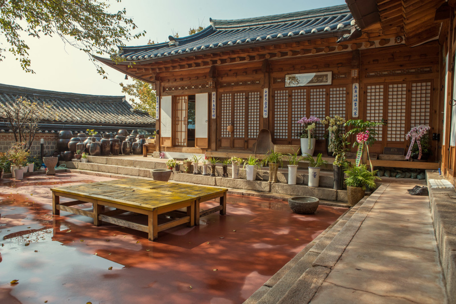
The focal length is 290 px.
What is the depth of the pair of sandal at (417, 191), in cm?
487.1
